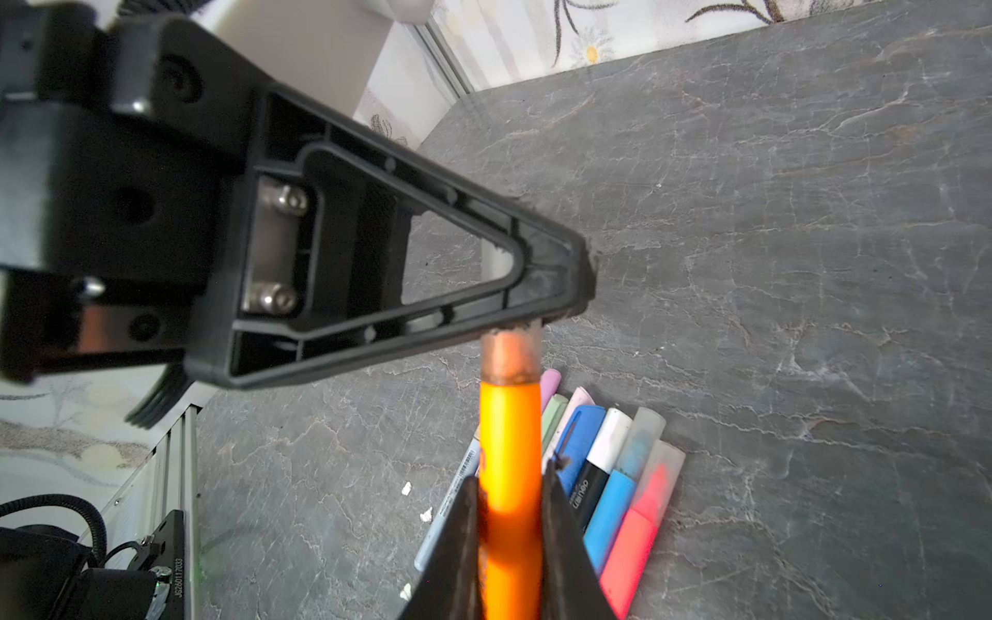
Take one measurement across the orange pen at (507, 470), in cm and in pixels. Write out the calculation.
Real size ≈ 1.3 cm
Edges: (480, 470), (540, 470)
Size in the image = 540 - 480 = 60 px
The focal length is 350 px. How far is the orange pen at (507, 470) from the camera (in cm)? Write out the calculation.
Distance = focal length * real size / size in the image = 350 * 1.3 / 60 = 7.6 cm
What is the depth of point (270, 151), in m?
0.078
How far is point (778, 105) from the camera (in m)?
0.272
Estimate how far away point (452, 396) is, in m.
0.291
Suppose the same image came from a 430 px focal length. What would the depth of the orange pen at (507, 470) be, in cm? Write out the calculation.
Distance = focal length * real size / size in the image = 430 * 1.3 / 60 = 9.3 cm
